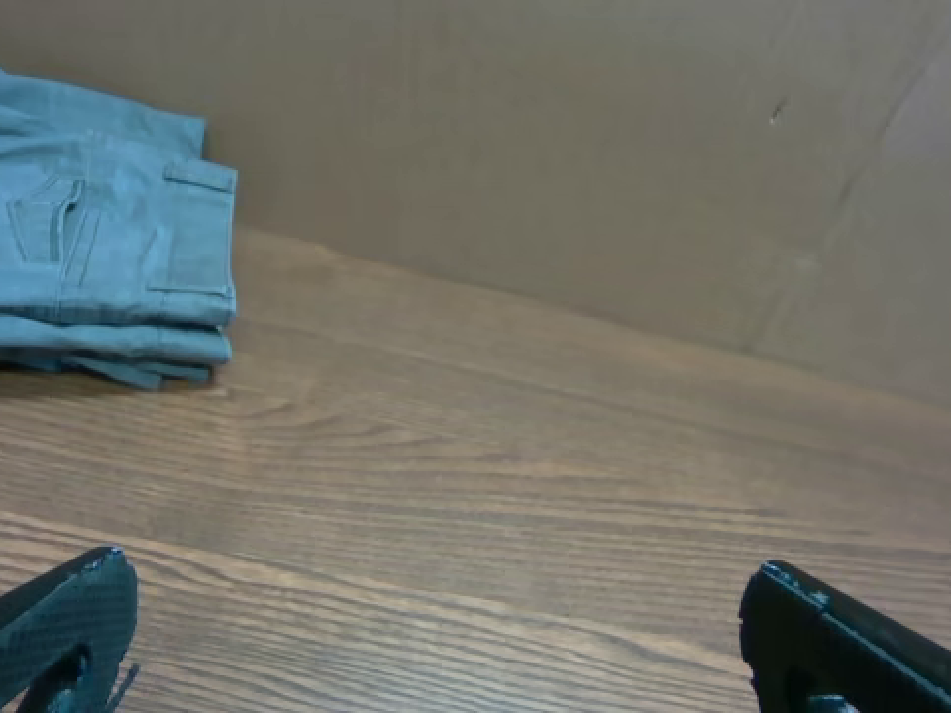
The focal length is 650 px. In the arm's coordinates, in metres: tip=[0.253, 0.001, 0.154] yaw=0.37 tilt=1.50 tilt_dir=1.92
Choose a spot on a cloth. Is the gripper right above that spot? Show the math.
Cloth: pixel (20, 206)
Spot straight below the gripper: below the image
Offset right in the image ≈ -0.234 m
Offset up in the image ≈ 0.310 m
Image right, in the arm's axes = (cos(yaw), sin(yaw)) = (cos(0.37), sin(0.37)) = (0.932, 0.362)
Image up, in the arm's axes = (-sin(yaw), cos(yaw)) = (-0.362, 0.932)
Move = offset right * image right + offset up * image up = -0.234 * (0.932, 0.362) + 0.310 * (-0.362, 0.932) = (-0.330, 0.204) m
Goal = tip + move = (0.253, 0.001) + (-0.330, 0.204) = (-0.077, 0.205) m
Distance to move = sqrt((-0.330)^2 + 0.204^2) = 0.388 m
Lined up (within 0.02 m)? 0.388 >= 0.02, so no
